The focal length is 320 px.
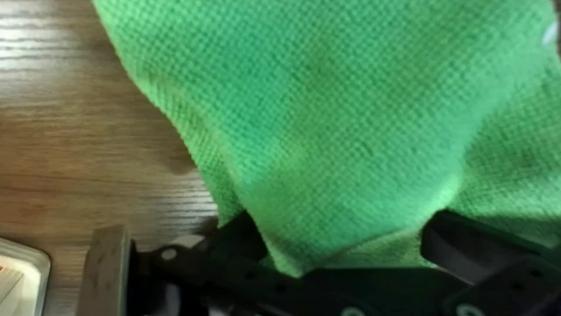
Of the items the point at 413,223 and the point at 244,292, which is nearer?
the point at 244,292

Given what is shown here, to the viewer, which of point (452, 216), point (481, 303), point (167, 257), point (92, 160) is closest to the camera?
point (481, 303)

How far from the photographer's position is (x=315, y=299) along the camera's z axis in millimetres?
74

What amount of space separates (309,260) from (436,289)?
0.041 m

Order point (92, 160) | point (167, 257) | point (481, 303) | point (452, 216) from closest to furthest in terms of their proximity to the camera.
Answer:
point (481, 303) → point (167, 257) → point (452, 216) → point (92, 160)

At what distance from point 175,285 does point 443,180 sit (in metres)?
0.094

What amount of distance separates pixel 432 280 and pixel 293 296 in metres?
0.043

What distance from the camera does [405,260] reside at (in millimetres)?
127

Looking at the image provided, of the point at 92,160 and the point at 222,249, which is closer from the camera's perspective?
the point at 222,249

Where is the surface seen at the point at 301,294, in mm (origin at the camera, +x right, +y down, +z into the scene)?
(5, 33, 77)

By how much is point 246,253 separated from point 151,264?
2.8 centimetres

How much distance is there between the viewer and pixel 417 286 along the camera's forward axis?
90 millimetres

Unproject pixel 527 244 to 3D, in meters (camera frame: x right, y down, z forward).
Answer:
(0.080, 0.028, 0.104)

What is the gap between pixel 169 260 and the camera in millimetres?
96

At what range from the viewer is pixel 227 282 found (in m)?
0.086

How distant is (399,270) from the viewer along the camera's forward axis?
0.318 feet

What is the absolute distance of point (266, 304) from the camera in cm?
8.0

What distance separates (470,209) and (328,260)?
2.24 inches

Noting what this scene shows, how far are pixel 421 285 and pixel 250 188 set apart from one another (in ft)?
0.204

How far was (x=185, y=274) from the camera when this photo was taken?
0.091 meters

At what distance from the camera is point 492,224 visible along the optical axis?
0.392 feet

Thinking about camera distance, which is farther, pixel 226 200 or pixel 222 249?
pixel 226 200

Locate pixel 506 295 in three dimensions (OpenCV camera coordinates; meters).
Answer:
(0.053, 0.032, 0.076)
